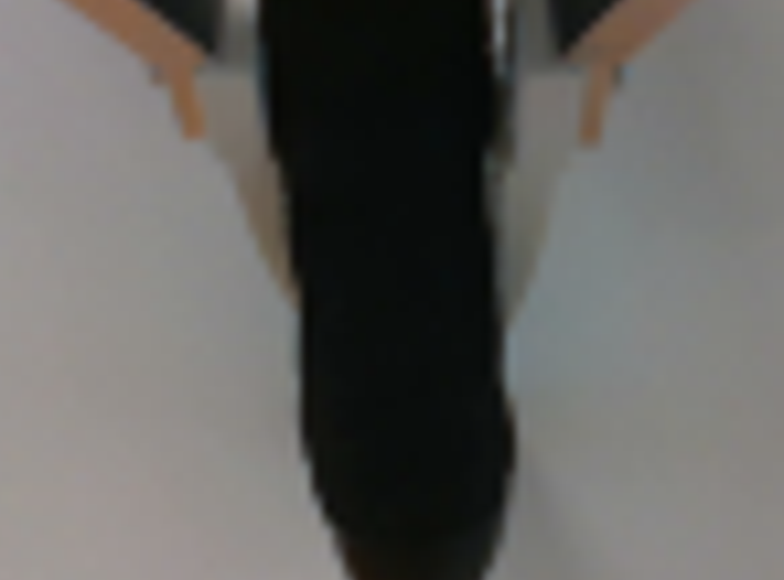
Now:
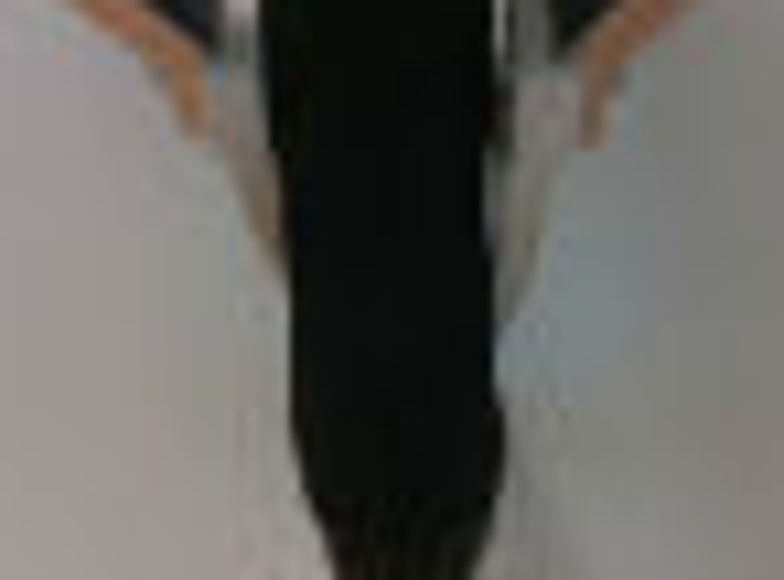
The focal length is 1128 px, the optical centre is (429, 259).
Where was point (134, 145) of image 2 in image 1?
out of view
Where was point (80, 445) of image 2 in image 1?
out of view
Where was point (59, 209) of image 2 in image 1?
out of view
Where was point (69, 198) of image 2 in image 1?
out of view
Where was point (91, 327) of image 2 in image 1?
out of view
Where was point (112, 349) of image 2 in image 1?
out of view
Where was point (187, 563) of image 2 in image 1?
out of view
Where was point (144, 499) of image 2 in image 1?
out of view
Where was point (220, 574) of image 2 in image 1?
out of view
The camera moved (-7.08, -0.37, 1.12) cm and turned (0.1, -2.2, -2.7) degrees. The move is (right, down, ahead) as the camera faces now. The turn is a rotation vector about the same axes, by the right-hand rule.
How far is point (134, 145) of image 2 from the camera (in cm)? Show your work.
In image 1: out of view, so can't triangulate
Depth ≈ 29.8 cm
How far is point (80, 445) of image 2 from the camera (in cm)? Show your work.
In image 1: out of view, so can't triangulate
Depth ≈ 32.1 cm
